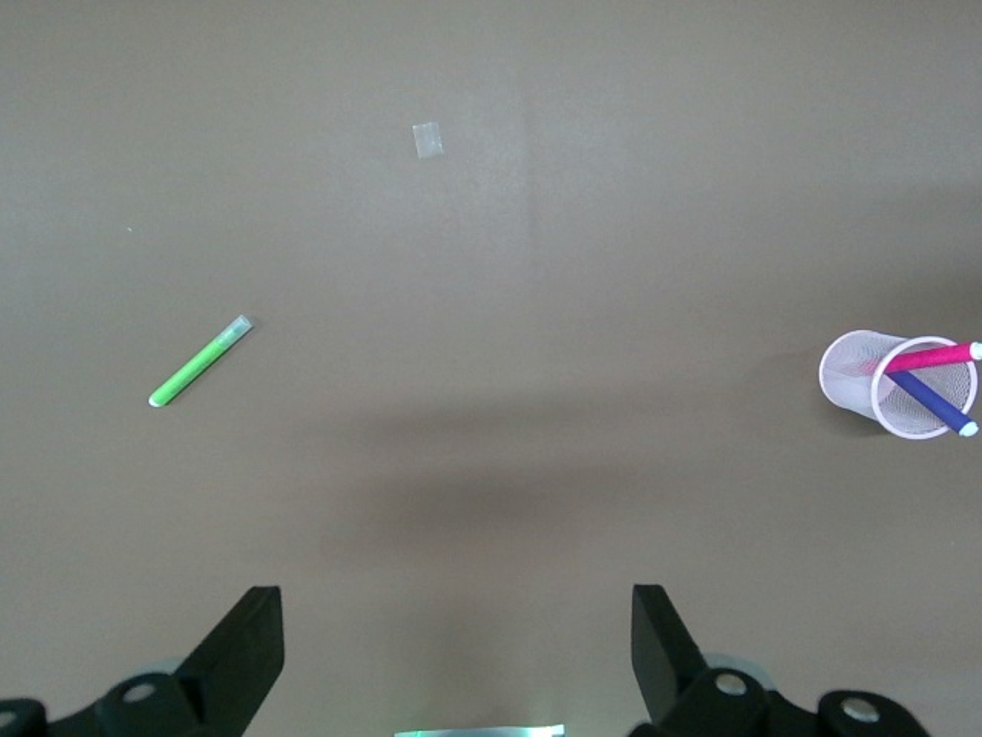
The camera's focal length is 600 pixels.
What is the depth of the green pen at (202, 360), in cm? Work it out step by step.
Actual size ~ 13.6 cm
Edge pixels: (152, 406), (248, 319)
Size in the image = sqrt((248 - 152)**2 + (406 - 319)**2) = 130 px
Distance = focal length * actual size / size in the image = 600 * 13.6 / 130 = 62.8 cm
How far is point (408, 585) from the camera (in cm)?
64.6
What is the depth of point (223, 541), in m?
0.640
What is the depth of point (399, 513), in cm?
63.1
